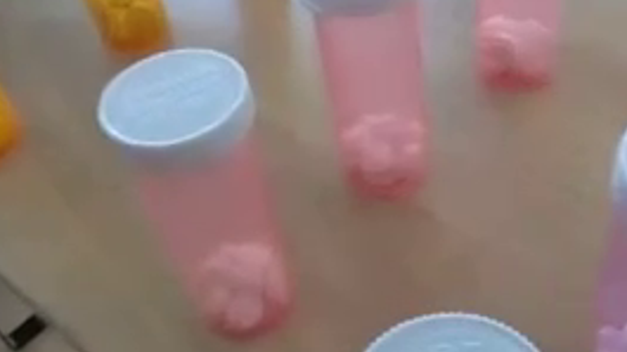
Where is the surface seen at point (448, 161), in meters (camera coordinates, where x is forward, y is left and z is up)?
(0.203, -0.036, 0.003)

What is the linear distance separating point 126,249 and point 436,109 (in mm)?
92

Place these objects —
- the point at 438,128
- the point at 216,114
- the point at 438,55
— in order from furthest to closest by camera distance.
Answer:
the point at 438,55
the point at 438,128
the point at 216,114

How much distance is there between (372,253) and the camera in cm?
18.6

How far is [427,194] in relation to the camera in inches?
7.71

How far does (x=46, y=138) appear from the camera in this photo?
234 millimetres

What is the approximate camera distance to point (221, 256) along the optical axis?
0.15m

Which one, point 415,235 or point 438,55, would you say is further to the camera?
point 438,55

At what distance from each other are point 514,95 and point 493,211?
4.4 cm

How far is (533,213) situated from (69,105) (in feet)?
0.47

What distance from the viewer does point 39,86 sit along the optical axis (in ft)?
0.83

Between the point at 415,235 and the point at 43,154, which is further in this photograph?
the point at 43,154

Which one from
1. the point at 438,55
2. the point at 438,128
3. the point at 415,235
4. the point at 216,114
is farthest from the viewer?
the point at 438,55

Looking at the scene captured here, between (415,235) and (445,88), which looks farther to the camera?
(445,88)

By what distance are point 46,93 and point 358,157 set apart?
11.1 centimetres

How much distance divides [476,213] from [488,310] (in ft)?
0.10

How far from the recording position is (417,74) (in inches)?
7.00

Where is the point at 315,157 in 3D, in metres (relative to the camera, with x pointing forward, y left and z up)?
(0.211, -0.001, 0.005)

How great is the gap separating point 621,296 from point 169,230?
0.08 m

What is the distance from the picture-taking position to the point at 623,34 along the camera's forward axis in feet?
0.75

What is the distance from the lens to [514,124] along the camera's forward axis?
0.685ft

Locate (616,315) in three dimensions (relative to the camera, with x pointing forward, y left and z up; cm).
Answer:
(13.4, -5.6, -2.5)

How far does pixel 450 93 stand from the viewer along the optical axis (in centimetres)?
22.2
